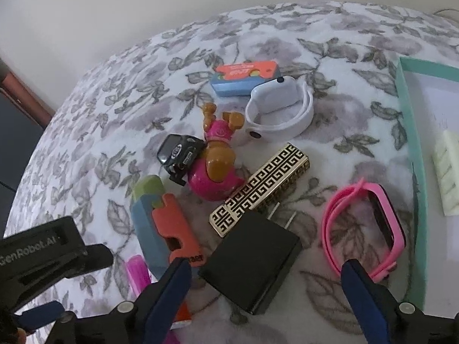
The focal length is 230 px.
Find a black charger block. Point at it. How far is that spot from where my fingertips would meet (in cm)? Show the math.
Where the fingertips would meet: pixel (266, 260), depth ≈ 12.9 cm
Black charger block: pixel (248, 267), depth ≈ 12.2 cm
Forward = object depth - fingertip depth = 12.2 - 12.9 = -0.7 cm
Right of the fingertips ≈ -1.0 cm
Down from the fingertips ≈ 0.2 cm
Distance = sqrt(forward^2 + right^2 + down^2) = sqrt((-0.7)^2 + (-1.0)^2 + 0.2^2) = 1.2 cm
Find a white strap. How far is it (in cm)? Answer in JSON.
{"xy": [273, 96], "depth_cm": 18.1}
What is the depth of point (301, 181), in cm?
16.5
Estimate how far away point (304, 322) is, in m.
0.127
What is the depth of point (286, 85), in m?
0.172
